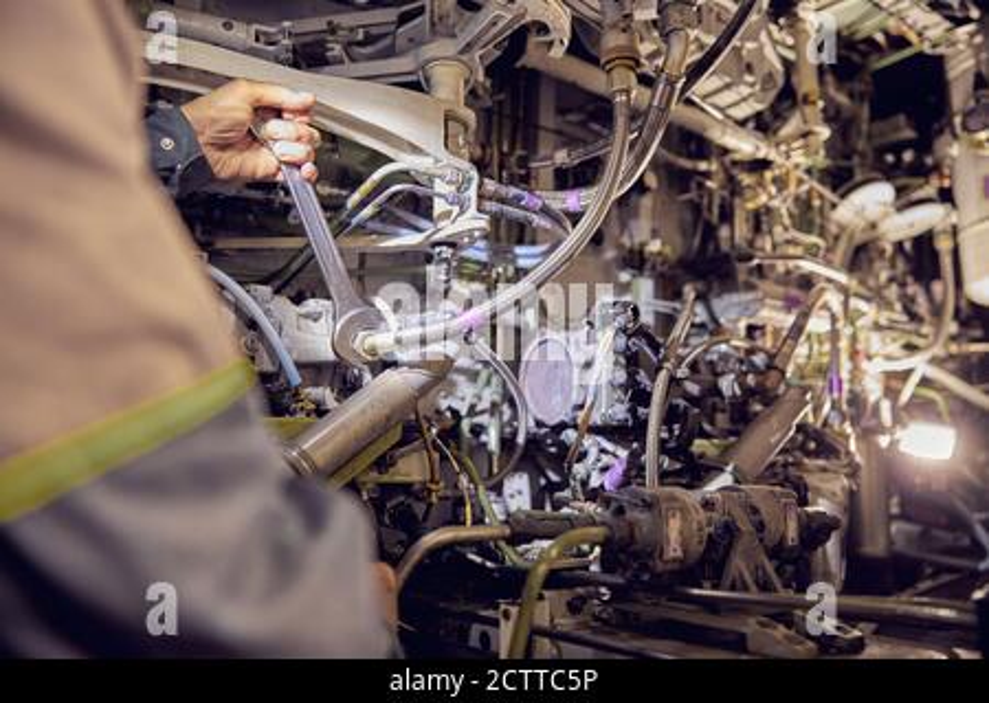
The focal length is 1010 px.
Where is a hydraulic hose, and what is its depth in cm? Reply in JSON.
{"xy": [550, 262], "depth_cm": 117.1}
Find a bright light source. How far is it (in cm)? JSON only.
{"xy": [928, 440], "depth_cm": 180.1}
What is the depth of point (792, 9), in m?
1.79
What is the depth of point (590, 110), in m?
1.93
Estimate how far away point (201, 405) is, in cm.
60.0
